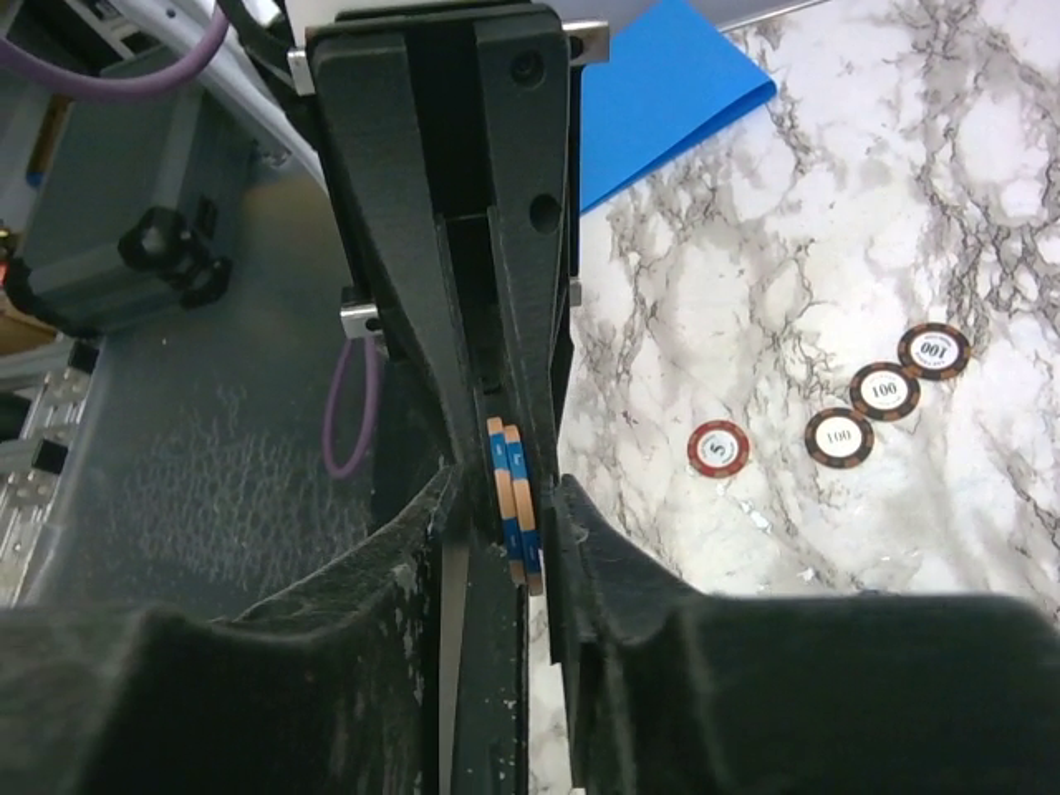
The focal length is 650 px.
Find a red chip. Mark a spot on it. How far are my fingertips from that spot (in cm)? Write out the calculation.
Where the fingertips would meet: at (509, 487), depth ≈ 14.9 cm
Red chip: at (719, 448), depth ≈ 42.9 cm
Forward = object depth - fingertip depth = 42.9 - 14.9 = 28.0 cm
Right of the fingertips ≈ 12.8 cm
Down from the fingertips ≈ 1.1 cm
Total distance = √(forward² + right² + down²) = √(28.0² + 12.8² + 1.1²) = 30.8 cm
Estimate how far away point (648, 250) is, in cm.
51.6
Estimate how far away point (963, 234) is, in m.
0.431
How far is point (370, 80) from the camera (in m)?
0.142
